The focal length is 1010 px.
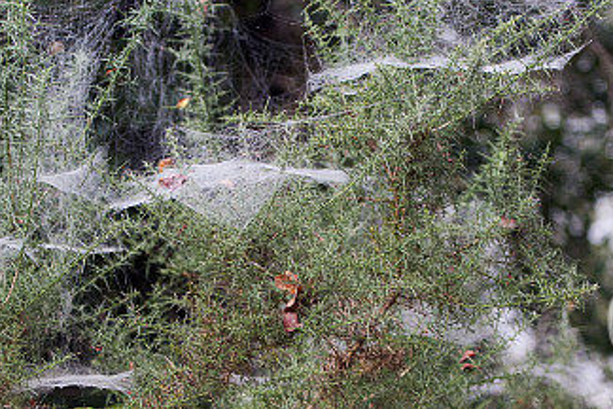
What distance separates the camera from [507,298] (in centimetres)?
162

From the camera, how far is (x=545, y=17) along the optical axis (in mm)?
1616

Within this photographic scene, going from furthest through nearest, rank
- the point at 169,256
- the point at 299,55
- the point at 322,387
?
the point at 299,55, the point at 169,256, the point at 322,387

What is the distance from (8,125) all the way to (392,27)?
25.4 inches

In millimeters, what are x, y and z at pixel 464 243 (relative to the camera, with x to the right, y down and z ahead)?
(259, 66, 1678)

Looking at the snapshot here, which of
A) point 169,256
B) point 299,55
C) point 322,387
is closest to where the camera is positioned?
point 322,387

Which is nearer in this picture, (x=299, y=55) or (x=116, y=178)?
(x=116, y=178)

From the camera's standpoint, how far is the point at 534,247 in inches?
69.9

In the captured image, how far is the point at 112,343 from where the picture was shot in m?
1.64

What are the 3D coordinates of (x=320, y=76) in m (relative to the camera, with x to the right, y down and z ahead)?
(0.02, -0.21, 1.75)

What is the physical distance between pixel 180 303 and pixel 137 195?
222mm

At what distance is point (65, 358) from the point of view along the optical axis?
154cm

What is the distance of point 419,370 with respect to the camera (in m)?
1.62

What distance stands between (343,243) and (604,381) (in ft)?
20.9

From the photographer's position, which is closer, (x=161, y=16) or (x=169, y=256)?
(x=169, y=256)

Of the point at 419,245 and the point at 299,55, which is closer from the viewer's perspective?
the point at 419,245

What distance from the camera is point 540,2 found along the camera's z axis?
2.13m

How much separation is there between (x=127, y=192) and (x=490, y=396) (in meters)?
1.11

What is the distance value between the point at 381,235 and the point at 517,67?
1.10 feet

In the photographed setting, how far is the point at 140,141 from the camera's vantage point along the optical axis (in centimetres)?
217

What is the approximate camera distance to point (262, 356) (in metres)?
1.60

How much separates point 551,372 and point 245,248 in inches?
45.7

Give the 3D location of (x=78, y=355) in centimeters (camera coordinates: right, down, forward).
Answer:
(-40, 26, 174)
